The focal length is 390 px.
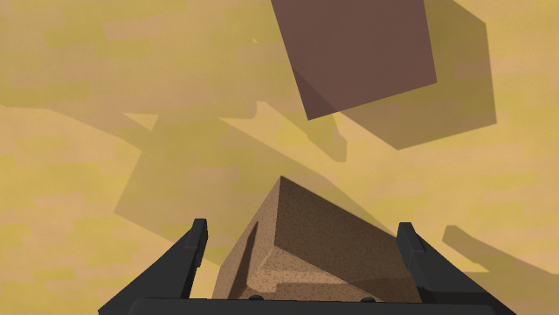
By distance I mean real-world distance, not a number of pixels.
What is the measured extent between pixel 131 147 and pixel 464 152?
17.3 cm

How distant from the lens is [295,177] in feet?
0.68

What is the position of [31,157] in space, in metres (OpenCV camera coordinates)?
(-0.135, 0.000, 0.210)

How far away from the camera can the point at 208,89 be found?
0.624 feet

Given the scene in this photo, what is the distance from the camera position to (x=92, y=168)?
211 millimetres

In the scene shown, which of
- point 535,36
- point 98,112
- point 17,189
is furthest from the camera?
point 17,189

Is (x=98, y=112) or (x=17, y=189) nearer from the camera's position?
(x=98, y=112)

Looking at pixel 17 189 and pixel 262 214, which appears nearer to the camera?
pixel 262 214

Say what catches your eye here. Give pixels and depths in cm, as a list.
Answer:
- cube [355,50]: 13.3 cm
- box [313,255]: 16.0 cm

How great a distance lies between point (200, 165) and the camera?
0.21 m

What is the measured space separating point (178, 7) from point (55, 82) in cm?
7.5

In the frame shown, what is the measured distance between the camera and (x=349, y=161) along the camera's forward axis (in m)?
0.20

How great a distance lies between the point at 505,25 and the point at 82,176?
22.5 cm

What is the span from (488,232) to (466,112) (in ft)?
0.24

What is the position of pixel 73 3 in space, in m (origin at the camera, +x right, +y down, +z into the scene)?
(-0.094, -0.070, 0.177)

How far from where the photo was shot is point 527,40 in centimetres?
17.4

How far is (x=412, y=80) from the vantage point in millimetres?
137

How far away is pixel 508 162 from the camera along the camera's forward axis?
19.8cm
